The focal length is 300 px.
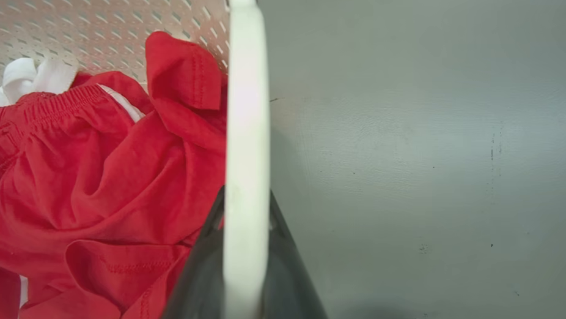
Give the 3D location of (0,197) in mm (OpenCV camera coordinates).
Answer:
(-171, 22, 164)

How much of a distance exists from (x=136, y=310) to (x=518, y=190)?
13.88 inches

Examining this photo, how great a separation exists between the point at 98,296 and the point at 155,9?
16.3 centimetres

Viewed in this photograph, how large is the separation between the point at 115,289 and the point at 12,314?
88mm

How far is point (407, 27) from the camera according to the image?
0.327 m

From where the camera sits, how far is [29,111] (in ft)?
0.566

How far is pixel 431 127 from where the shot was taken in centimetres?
32.2

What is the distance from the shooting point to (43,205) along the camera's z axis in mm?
158

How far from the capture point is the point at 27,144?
167 mm

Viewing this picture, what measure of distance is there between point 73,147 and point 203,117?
0.273 feet

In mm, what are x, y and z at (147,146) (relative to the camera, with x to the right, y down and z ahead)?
(-77, -8, 168)

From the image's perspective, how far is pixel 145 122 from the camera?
0.170m

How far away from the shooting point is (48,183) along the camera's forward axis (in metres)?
0.163

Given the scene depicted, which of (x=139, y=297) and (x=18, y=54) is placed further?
(x=18, y=54)

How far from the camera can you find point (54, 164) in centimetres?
16.8

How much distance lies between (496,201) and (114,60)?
0.361m

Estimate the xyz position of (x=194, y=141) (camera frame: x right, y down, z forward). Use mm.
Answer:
(-50, -10, 167)

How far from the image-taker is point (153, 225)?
0.537 ft

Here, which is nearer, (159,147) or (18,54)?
(159,147)

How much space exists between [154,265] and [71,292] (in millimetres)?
56
